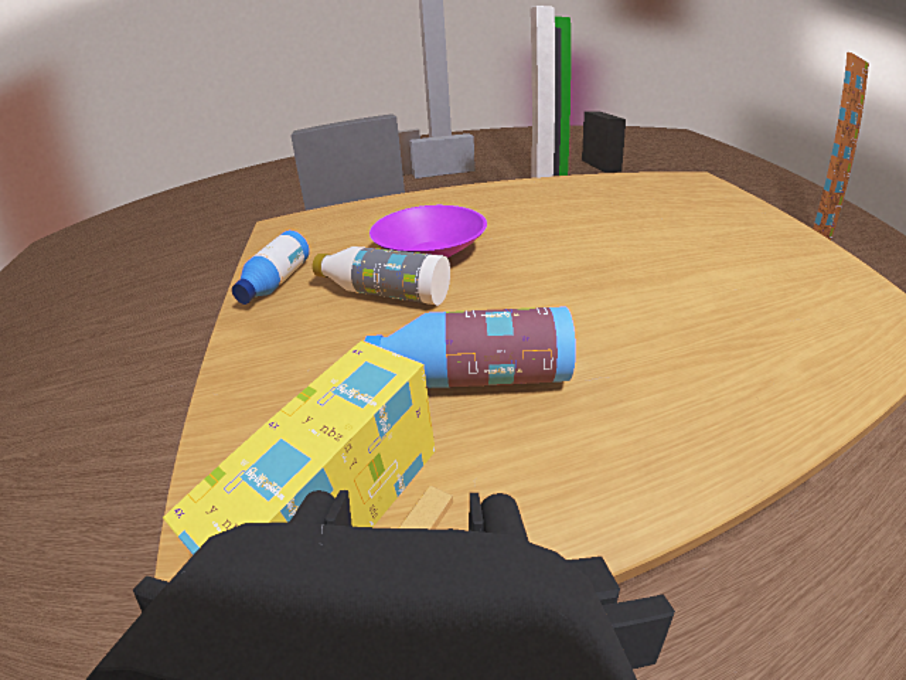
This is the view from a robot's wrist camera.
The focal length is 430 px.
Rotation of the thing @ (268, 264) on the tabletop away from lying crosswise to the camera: 75 degrees
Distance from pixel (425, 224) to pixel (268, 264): 236 mm
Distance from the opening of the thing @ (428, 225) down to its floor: 38 mm
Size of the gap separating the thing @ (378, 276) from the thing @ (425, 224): 8 mm
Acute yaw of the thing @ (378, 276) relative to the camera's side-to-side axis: 21 degrees
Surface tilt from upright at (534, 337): 50 degrees
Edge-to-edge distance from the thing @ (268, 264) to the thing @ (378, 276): 46 mm
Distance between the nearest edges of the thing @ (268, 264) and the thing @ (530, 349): 207 mm
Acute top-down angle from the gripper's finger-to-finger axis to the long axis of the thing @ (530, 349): 1 degree
